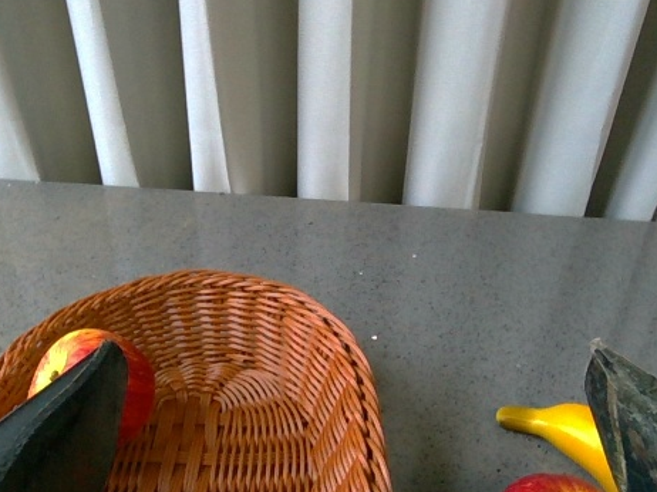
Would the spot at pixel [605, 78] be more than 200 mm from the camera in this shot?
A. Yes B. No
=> A. Yes
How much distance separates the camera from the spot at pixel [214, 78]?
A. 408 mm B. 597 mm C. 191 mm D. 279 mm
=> B. 597 mm
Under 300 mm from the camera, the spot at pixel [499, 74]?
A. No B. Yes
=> A. No
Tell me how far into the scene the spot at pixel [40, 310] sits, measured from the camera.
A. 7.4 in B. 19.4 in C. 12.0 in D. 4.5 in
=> B. 19.4 in
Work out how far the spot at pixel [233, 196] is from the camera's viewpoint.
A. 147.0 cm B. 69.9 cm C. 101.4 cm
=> B. 69.9 cm
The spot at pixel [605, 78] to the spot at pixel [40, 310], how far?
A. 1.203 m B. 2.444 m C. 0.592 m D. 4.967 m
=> C. 0.592 m
